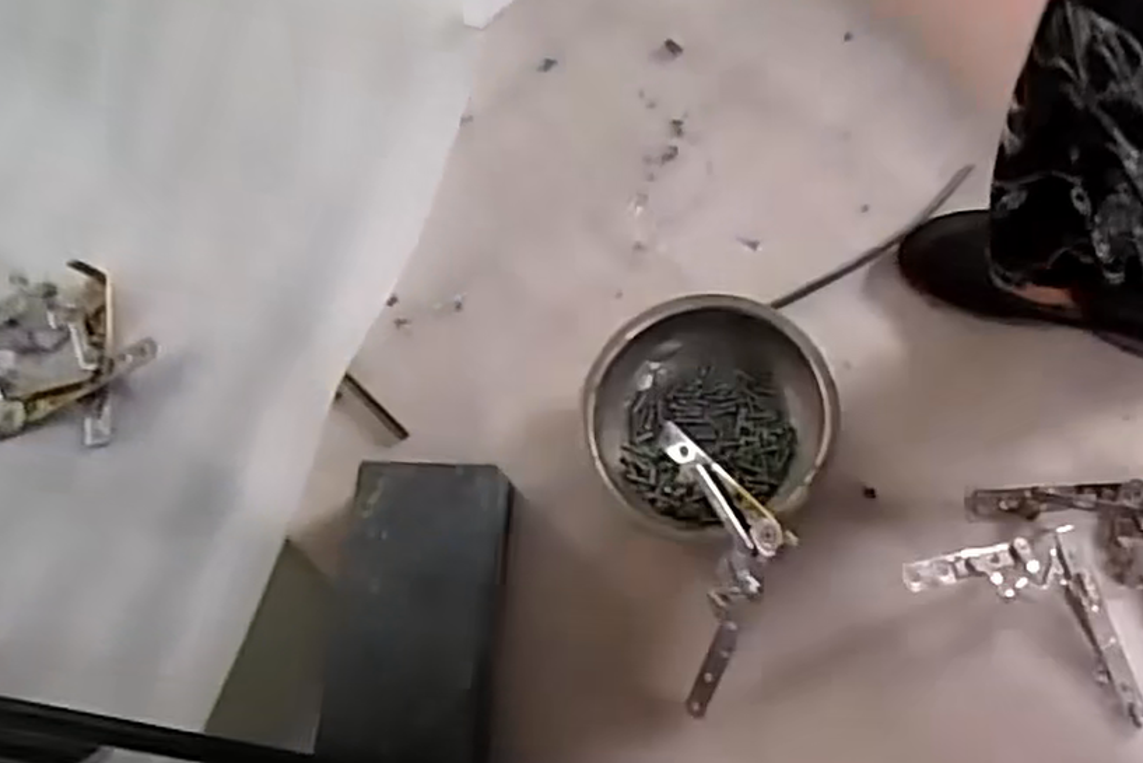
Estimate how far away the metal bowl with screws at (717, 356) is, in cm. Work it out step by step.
Opposite edges: (581, 415), (839, 415)
Real size ≈ 19.2 cm
Size in the image = 839 - 581 = 258 px
Focal length ≈ 970 px
Depth = focal length * real size / size in the image = 970 * 19.2 / 258 = 72.2 cm
